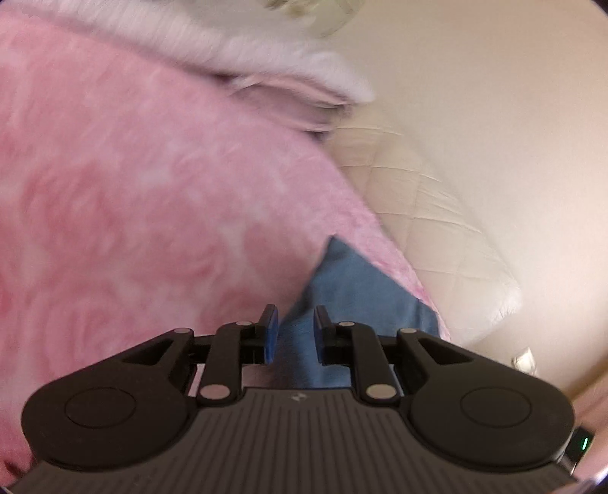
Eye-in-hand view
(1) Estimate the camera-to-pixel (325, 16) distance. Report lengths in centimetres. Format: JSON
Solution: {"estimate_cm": 127.3}
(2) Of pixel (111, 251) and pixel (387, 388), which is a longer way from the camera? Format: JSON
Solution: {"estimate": "pixel (111, 251)"}
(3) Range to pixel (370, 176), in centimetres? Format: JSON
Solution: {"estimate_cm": 86.8}
